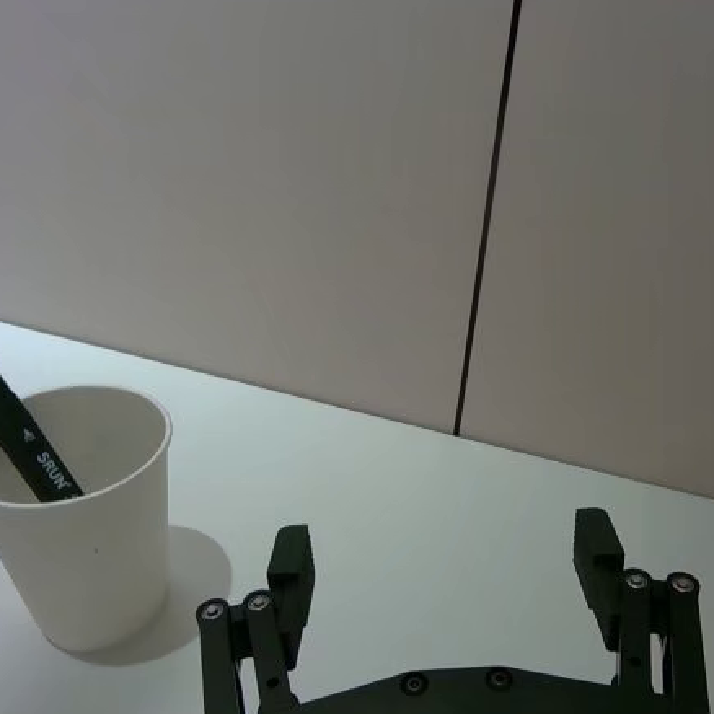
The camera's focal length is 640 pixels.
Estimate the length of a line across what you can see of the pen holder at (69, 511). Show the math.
Actual span ~ 12.7 cm
Opposite edges: (27, 398), (157, 609)
Span in the image = sqrt((157 - 27)**2 + (609 - 398)**2) = 248 px
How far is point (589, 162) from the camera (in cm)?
37.8
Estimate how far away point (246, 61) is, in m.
0.410
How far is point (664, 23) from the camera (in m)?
0.333
